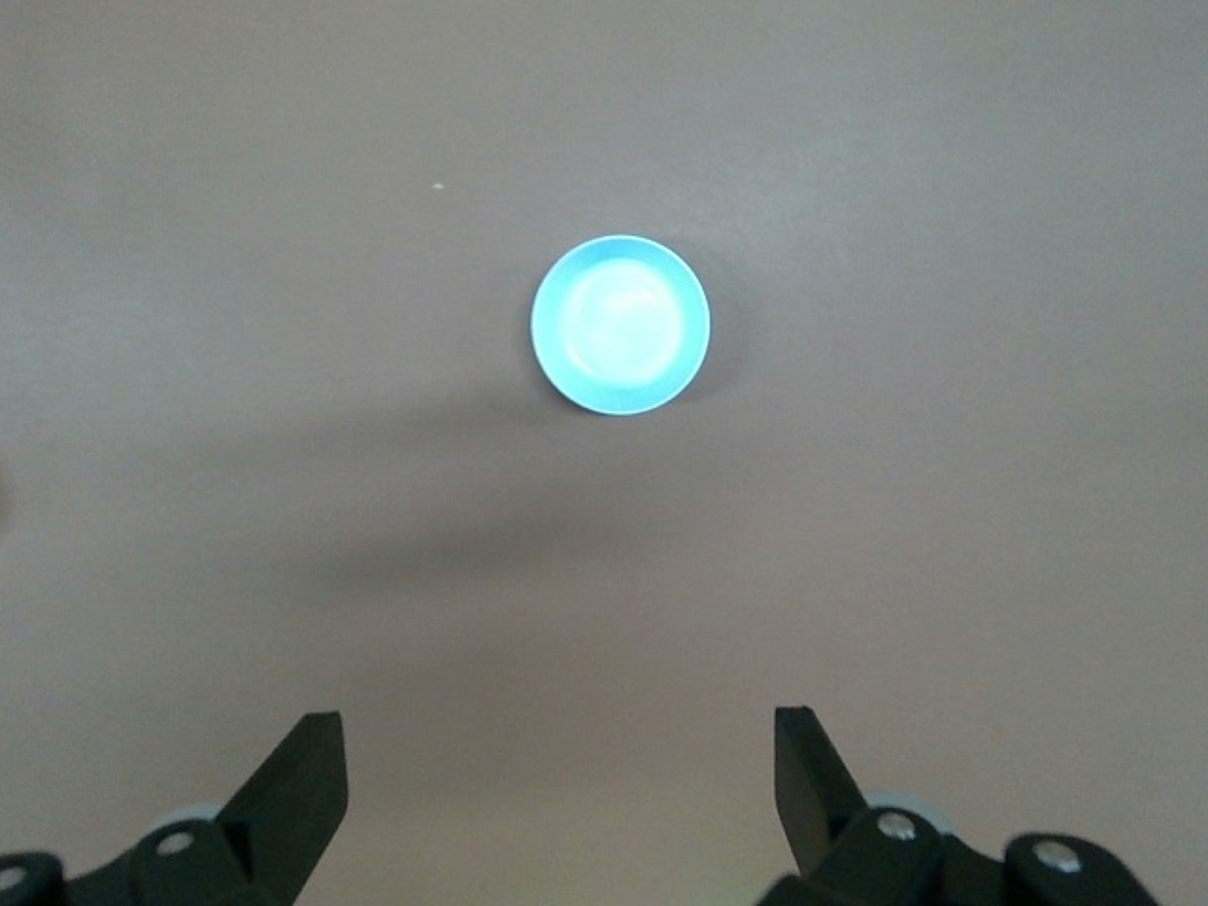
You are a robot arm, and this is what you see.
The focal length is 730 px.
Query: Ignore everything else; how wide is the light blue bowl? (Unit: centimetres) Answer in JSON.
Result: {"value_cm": 12.5}
